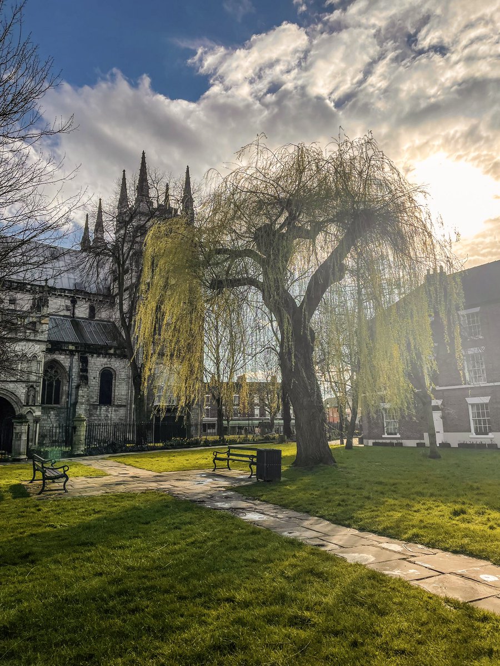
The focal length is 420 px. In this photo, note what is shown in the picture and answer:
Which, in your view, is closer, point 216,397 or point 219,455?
point 219,455

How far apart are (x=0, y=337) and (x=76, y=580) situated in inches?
264

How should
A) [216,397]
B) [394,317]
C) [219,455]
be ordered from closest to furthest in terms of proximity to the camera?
1. [394,317]
2. [219,455]
3. [216,397]

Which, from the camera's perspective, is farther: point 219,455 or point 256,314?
point 219,455

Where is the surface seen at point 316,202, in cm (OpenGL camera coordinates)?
(153, 298, -962)

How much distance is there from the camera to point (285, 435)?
1267 inches

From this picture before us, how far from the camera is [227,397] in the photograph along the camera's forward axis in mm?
11695

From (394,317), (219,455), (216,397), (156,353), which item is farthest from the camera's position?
(216,397)

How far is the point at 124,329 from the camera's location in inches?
1016

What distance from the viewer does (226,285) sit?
9.87 metres

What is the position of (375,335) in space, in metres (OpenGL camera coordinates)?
(2.80, -0.06, -9.40)

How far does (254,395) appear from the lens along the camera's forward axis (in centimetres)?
3544

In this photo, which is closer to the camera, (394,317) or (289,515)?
(289,515)

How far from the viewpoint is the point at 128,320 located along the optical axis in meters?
27.9

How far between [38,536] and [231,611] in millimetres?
3864

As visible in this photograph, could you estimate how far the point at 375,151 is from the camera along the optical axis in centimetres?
996

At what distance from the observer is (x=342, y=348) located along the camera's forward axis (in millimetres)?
9273

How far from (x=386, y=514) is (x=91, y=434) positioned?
995 inches

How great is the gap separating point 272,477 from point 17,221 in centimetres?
833

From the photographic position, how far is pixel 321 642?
314cm

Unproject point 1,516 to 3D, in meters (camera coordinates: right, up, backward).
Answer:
(-4.41, -3.26, -7.46)

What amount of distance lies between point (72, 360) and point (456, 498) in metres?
28.6

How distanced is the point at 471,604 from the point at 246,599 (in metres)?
1.98
